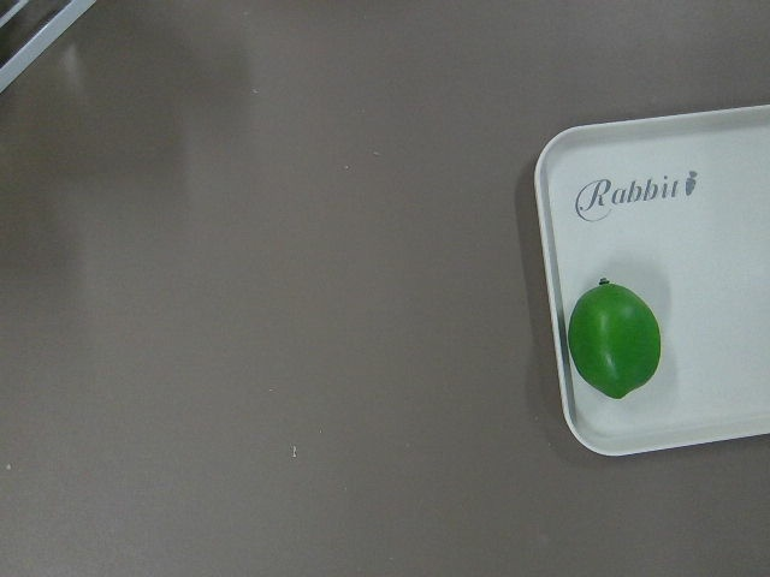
Operator: How far does the green lime lie from the point of view of this shot? Give it in cm. Leave out the unit.
Robot: 33.8
Operator: Please work out how wide the green lime is. Give it in cm. Leave out the unit.
Robot: 6.2
